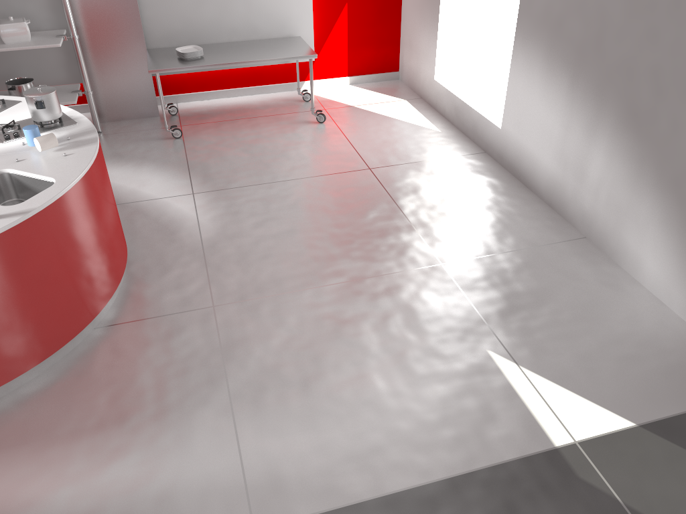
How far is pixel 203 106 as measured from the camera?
6.42 m

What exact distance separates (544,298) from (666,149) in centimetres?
108

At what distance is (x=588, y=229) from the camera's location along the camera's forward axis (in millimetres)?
4151

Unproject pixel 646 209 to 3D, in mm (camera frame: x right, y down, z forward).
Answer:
(1831, -285, 3589)

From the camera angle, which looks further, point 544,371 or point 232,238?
point 232,238

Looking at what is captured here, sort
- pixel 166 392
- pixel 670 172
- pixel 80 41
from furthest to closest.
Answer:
pixel 80 41, pixel 670 172, pixel 166 392

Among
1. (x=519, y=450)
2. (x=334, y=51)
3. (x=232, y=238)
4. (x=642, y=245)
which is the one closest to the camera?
(x=519, y=450)

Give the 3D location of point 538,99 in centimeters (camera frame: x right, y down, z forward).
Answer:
(147, -118, 446)

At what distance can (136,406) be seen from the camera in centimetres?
295

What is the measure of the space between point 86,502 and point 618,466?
2.32 m

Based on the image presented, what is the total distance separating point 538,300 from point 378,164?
6.87ft

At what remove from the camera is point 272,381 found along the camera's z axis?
3.09 meters

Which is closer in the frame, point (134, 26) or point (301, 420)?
point (301, 420)

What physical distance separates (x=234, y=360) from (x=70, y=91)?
149 inches

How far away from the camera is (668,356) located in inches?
126

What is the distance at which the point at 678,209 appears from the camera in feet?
11.0

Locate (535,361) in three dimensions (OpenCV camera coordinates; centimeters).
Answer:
(103, 56, 319)

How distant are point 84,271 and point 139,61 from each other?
132 inches

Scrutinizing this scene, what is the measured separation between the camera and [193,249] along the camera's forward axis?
411 cm

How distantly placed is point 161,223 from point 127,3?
8.21ft

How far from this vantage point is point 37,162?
3256mm

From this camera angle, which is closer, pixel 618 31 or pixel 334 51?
pixel 618 31

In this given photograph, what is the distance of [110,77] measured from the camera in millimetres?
5858
